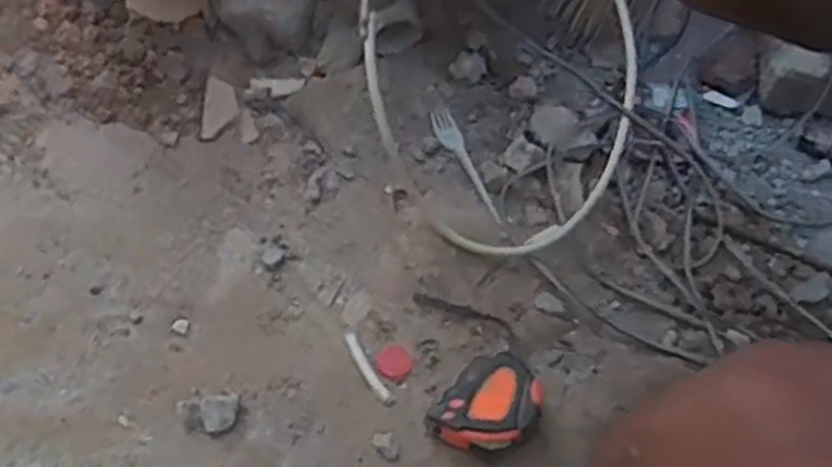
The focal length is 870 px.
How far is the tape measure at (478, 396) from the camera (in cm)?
70.4
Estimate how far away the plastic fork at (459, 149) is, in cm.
87.4
